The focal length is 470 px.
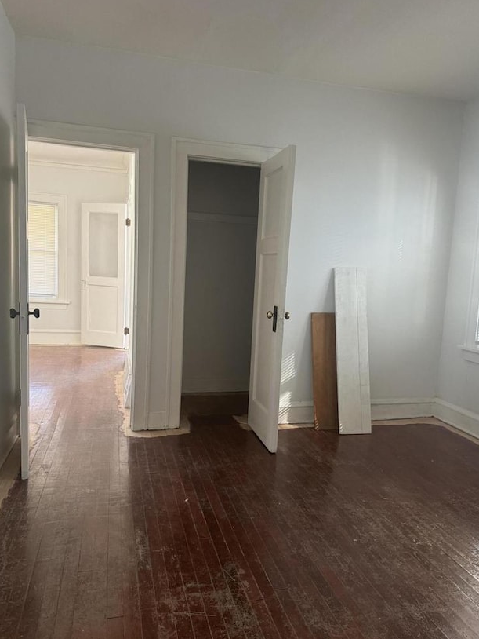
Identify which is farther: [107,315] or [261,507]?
[107,315]

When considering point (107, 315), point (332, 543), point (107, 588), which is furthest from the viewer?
point (107, 315)

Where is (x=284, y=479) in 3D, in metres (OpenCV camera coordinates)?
(0.30, 1.07, 3.14)

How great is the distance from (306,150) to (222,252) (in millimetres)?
1546

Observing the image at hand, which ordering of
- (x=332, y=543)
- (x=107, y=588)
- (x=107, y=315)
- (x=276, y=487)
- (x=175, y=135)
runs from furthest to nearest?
(x=107, y=315) > (x=175, y=135) > (x=276, y=487) > (x=332, y=543) > (x=107, y=588)

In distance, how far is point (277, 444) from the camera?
12.2ft

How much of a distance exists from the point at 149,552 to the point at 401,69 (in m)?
3.71

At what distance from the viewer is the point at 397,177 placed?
4219 millimetres

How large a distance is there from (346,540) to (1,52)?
3508 millimetres

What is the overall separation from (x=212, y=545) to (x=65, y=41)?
3445mm

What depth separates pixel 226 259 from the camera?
16.8 ft

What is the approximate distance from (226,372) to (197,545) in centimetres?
294

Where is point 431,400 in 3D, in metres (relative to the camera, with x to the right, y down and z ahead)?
(1.88, 0.80, 4.62)

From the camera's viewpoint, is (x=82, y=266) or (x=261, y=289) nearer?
(x=261, y=289)

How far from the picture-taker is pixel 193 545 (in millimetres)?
2349

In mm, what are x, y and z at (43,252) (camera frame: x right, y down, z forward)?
(-3041, -1041, 7245)

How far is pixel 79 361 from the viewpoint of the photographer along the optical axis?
6.07 metres

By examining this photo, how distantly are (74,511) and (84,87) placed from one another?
2883 mm

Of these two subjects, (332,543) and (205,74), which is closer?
(332,543)

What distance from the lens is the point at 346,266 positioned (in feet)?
13.7

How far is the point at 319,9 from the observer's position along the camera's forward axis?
275 cm

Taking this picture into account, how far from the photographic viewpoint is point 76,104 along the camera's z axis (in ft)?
11.2

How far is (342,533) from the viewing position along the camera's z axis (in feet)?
8.36
